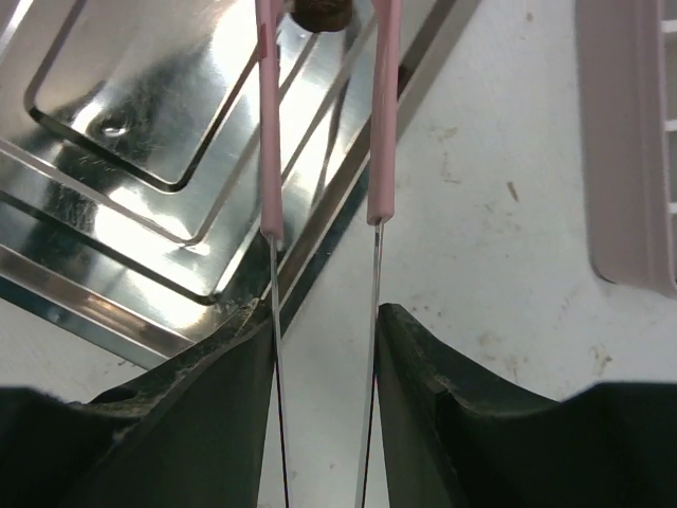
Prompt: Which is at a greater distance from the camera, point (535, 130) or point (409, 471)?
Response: Point (535, 130).

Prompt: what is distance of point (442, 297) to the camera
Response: 27cm.

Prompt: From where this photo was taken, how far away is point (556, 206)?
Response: 27cm.

